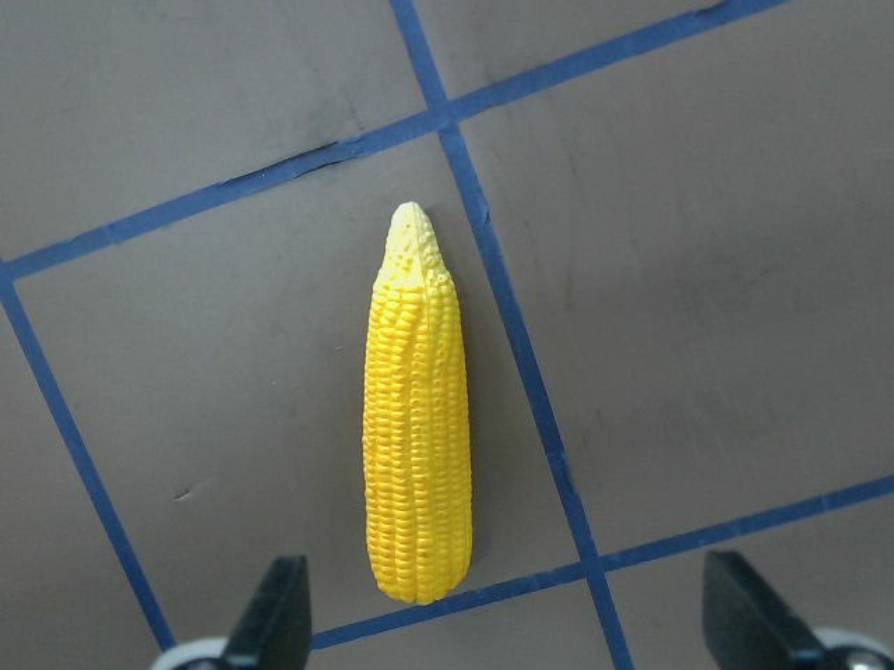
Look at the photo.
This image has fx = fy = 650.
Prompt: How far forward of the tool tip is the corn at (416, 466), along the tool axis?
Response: Around 4.9 in.

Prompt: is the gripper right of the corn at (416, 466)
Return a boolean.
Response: True

